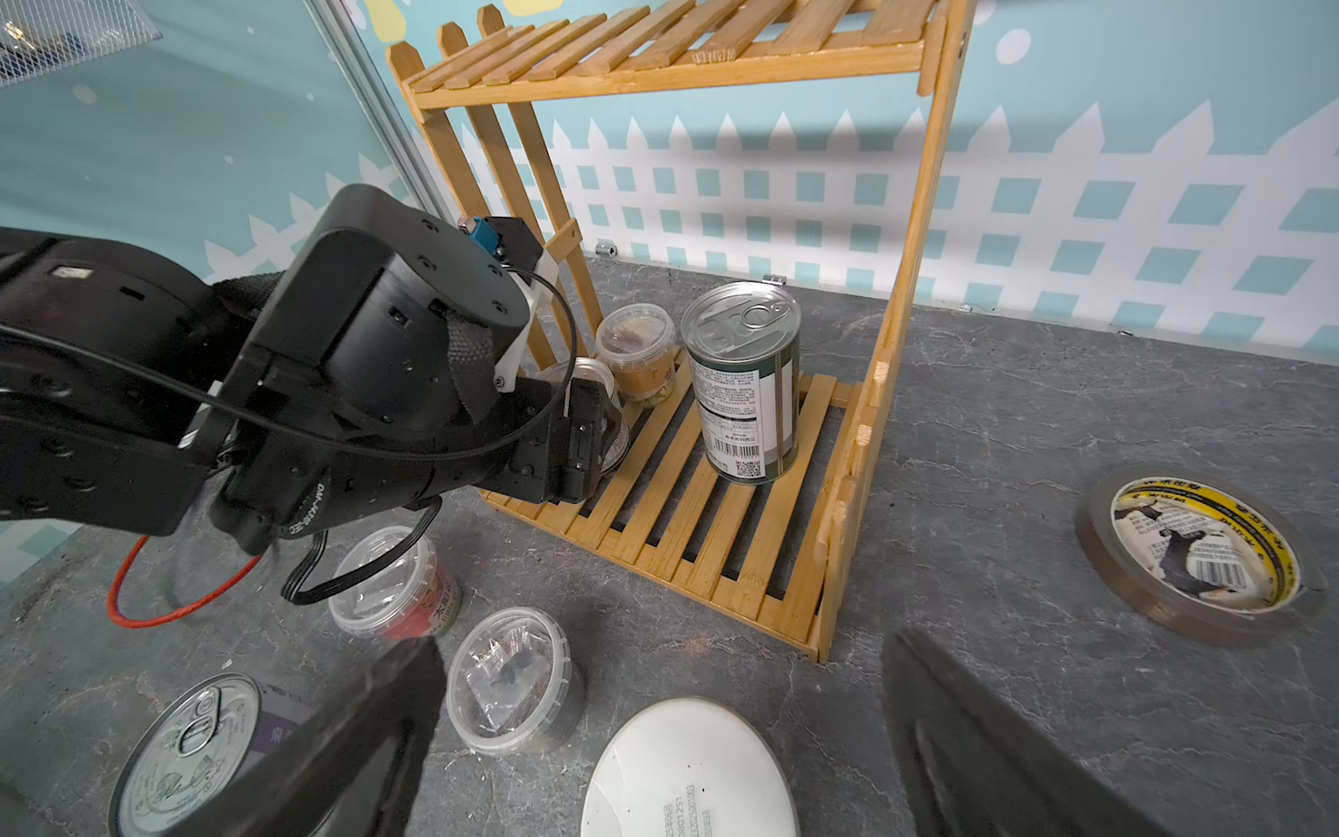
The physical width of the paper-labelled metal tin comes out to 69 mm.
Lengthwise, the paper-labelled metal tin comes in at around 141 mm.
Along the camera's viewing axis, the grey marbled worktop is 362 mm out.
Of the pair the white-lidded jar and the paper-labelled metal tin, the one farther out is the paper-labelled metal tin.
